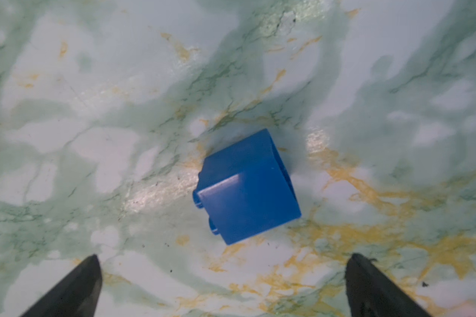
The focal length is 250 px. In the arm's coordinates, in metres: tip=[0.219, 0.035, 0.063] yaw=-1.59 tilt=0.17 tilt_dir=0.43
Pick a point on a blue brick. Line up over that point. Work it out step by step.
Blue brick: at (247, 187)
Spot straight below the gripper: (222, 225)
Error right in the picture ≈ 0.011 m
Error up in the picture ≈ 0.019 m
Picture right, in the arm's axes = (cos(yaw), sin(yaw)) = (cos(-1.59), sin(-1.59)) = (-0.019, -1.000)
Picture up, in the arm's axes = (-sin(yaw), cos(yaw)) = (1.000, -0.019)
Move = error right × picture right + error up × picture up = 0.011 × (-0.019, -1.000) + 0.019 × (1.000, -0.019) = (0.019, -0.011) m
Goal = tip + move = (0.219, 0.035) + (0.019, -0.011) = (0.238, 0.024) m
Distance to move = √(0.019² + (-0.011)²) = 0.022 m
Lined up before the move (within 0.02 m)? 0.022 ≥ 0.02, so no
